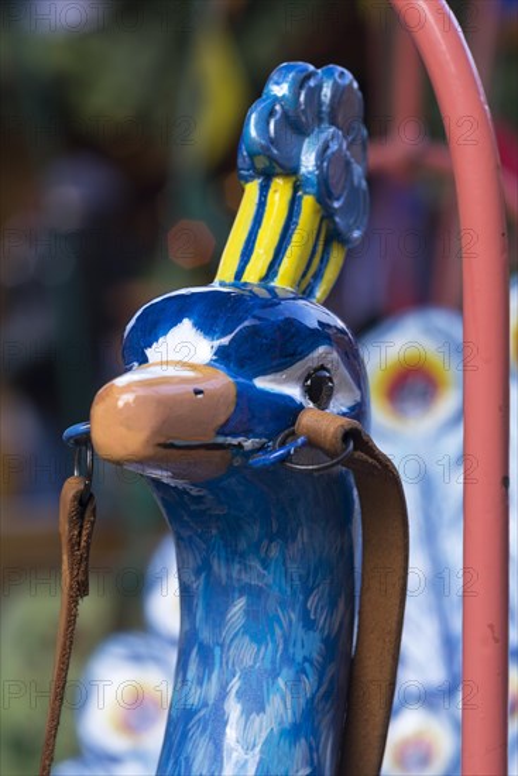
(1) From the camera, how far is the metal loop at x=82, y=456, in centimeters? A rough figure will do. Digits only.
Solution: 119
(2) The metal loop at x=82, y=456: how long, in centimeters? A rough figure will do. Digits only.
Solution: 5
